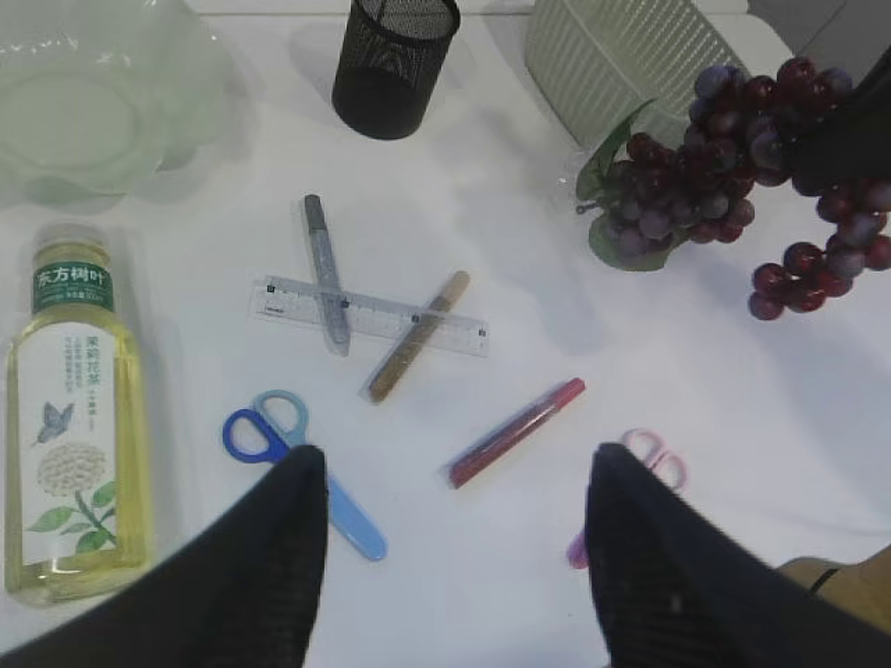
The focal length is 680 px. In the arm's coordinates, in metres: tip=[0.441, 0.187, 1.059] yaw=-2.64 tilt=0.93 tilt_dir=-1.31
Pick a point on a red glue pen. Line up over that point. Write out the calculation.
Red glue pen: at (515, 433)
Where the gripper would land: (271, 636)
Offset right in the picture ≈ 0.143 m
Offset up in the picture ≈ 0.128 m
Picture right, in the arm's axes = (cos(yaw), sin(yaw)) = (cos(-2.64), sin(-2.64)) = (-0.877, -0.481)
Picture up, in the arm's axes = (-sin(yaw), cos(yaw)) = (0.481, -0.877)
Move = offset right × picture right + offset up × picture up = 0.143 × (-0.877, -0.481) + 0.128 × (0.481, -0.877) = (-0.064, -0.181) m
New position = tip + move = (0.441, 0.187) + (-0.064, -0.181) = (0.377, 0.006) m
Distance to move = √((-0.064)² + (-0.181)²) = 0.192 m
Lined up to begin with (within 0.02 m)? 0.192 ≥ 0.02, so no
